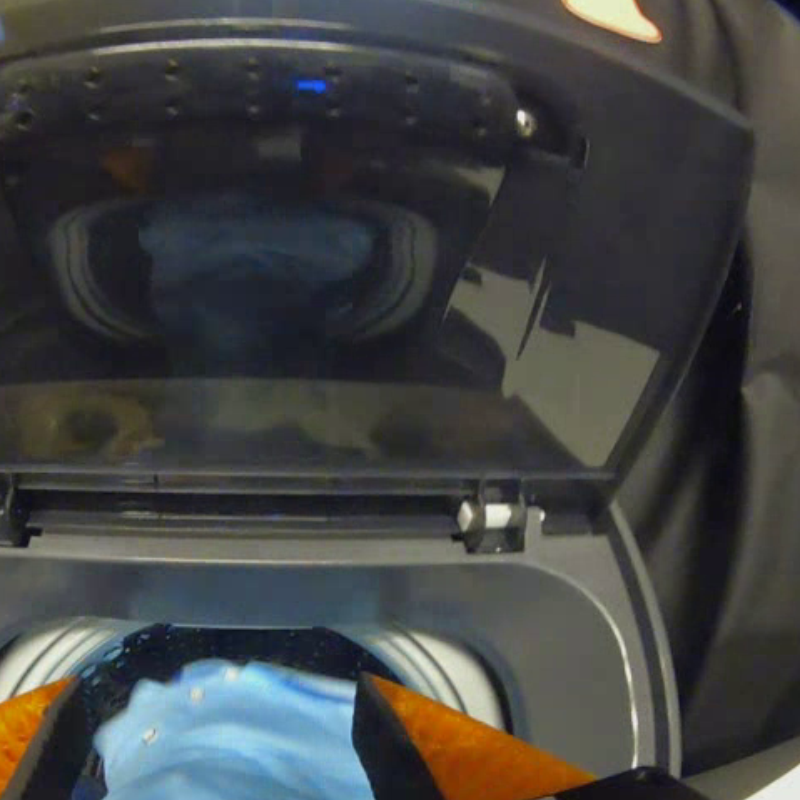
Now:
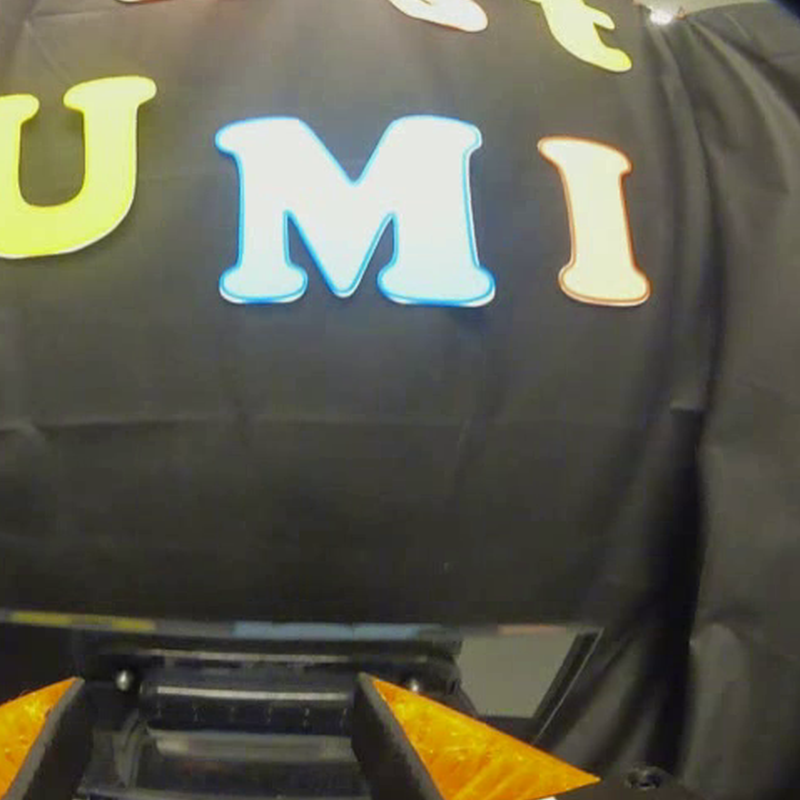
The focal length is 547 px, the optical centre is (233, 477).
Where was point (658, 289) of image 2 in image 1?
[669, 37]
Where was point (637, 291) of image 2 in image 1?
[647, 32]
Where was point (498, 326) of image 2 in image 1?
[502, 18]
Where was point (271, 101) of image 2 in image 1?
out of view
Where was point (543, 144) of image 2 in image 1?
out of view
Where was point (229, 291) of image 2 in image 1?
out of view
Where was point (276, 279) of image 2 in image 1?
out of view
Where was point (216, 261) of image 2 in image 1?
out of view
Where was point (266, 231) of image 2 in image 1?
out of view
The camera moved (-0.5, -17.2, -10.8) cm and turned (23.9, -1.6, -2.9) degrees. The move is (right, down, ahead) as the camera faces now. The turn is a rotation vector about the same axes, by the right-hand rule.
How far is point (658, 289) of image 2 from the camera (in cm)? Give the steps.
In image 1: (669, 37)
Lens distortion: too large to triangulate
Estimated depth ≈ 58.2 cm
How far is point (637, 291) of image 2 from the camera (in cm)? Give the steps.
In image 1: (647, 32)
Lens distortion: too large to triangulate
Estimated depth ≈ 58.8 cm
